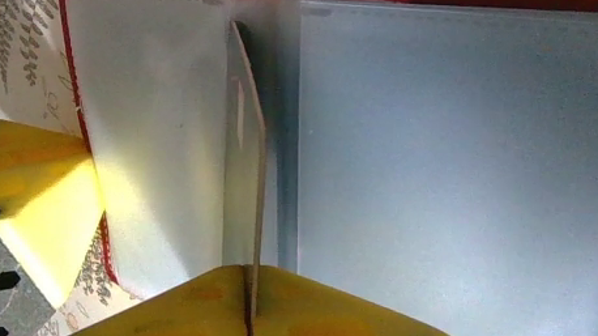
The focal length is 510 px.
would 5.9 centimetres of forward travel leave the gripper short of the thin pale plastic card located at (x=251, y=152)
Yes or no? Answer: no
